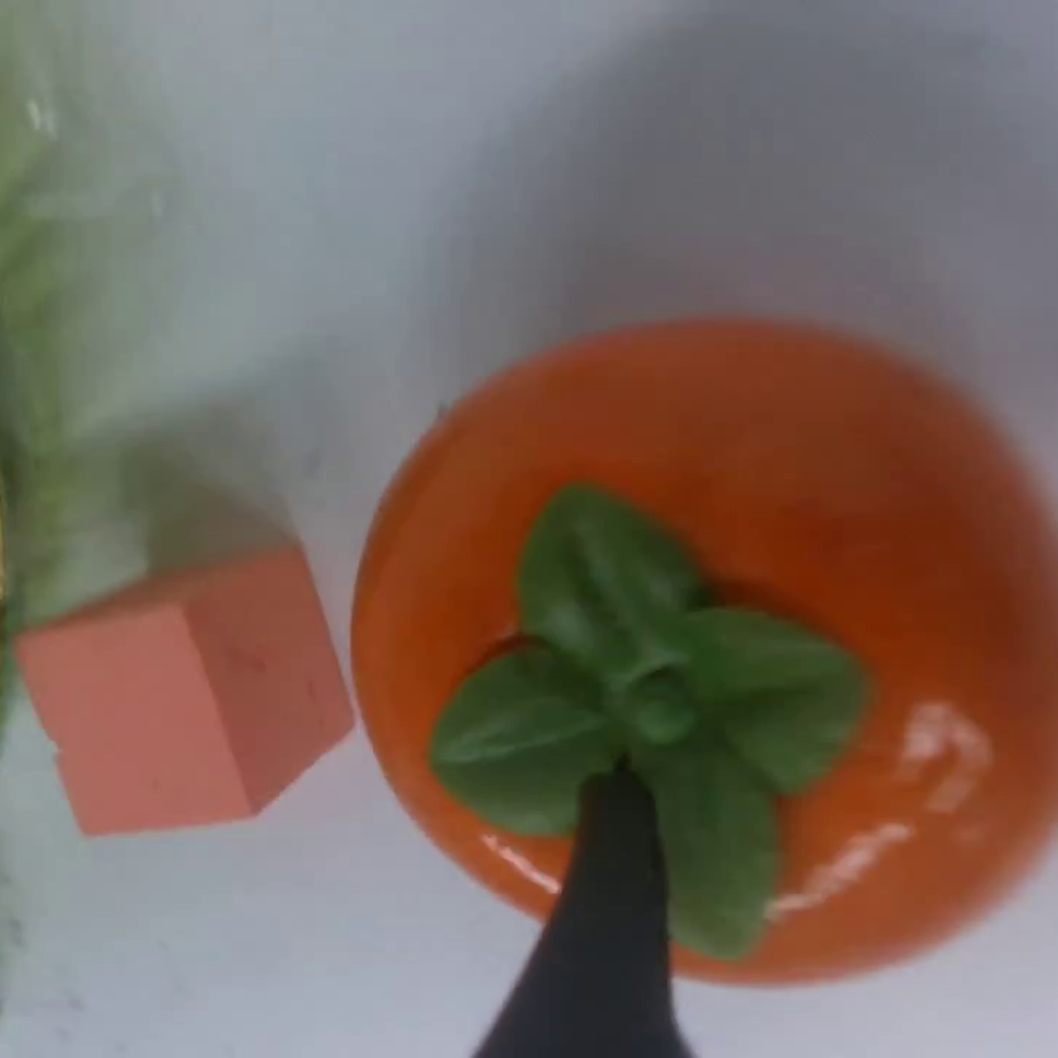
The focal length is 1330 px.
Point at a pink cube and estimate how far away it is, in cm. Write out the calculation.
Location: (185, 685)
Opposite edges: (59, 747), (333, 651)
Size in pixels = √((333 - 59)² + (747 - 651)²) = 290 px
Actual size ≈ 4.6 cm
Depth = focal length · actual size / size in pixels = 1330 · 4.6 / 290 = 21.1 cm
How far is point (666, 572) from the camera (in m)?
0.142
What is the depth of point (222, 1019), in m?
0.264
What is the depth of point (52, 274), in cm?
22.7
